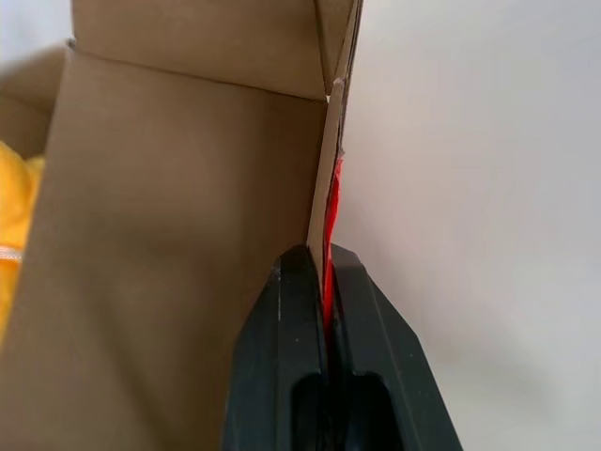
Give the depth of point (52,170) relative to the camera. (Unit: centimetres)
12.4
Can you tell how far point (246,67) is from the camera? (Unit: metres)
0.126
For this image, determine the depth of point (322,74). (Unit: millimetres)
124
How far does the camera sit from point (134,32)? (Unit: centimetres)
11.8
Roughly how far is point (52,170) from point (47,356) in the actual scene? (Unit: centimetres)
6.0
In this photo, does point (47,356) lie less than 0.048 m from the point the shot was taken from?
No.
